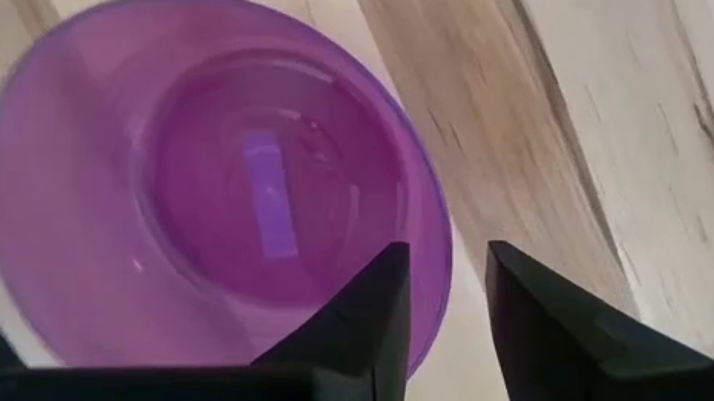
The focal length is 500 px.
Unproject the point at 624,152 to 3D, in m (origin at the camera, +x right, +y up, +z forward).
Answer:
(0.079, 0.014, 0.139)

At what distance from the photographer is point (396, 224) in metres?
0.16

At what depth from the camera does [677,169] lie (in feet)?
0.45

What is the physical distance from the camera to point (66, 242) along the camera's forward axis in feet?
0.54

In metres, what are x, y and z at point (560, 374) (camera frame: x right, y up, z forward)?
(0.027, -0.023, 0.065)

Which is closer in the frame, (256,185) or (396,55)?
(396,55)

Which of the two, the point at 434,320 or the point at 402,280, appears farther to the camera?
the point at 434,320

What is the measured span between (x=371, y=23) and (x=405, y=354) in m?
0.09

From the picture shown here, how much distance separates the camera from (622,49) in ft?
0.43

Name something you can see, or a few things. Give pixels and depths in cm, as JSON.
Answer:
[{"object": "purple bowl", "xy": [215, 192], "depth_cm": 17.1}]

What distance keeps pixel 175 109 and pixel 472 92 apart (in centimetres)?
9.3

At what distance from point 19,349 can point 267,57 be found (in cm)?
15.9

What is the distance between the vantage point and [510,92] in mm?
140

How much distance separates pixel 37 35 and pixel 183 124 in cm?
5.3

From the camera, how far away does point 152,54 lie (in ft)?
0.51

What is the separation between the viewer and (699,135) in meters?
0.13

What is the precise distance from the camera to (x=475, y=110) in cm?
14.4

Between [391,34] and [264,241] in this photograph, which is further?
[264,241]
